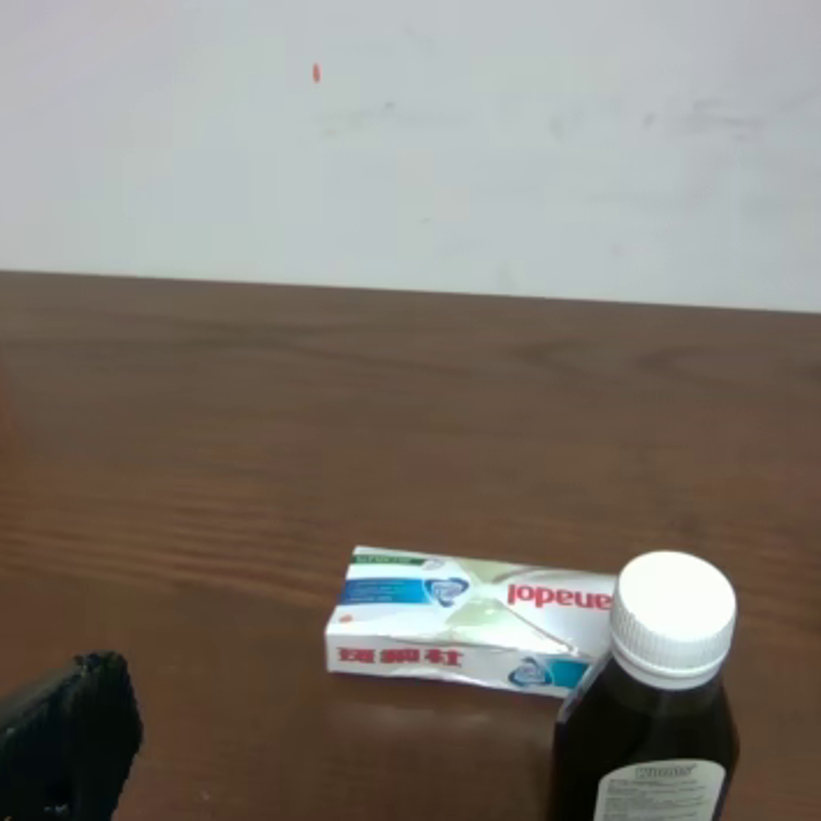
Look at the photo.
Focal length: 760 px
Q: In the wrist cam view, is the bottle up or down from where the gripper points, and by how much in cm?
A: 8 centimeters down
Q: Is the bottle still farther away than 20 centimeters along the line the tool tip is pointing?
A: no
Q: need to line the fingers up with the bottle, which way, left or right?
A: right
